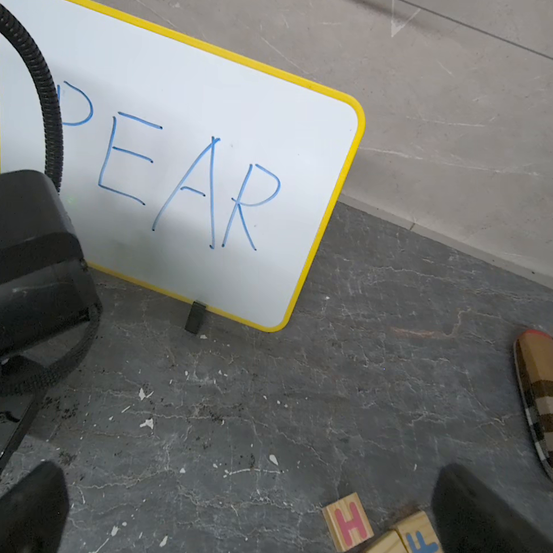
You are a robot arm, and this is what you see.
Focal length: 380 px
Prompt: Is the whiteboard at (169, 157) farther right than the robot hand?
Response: no

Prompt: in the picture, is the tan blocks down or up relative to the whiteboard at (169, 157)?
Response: down

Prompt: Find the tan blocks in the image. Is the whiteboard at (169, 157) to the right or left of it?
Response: left

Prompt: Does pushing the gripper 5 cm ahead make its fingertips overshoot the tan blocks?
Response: no

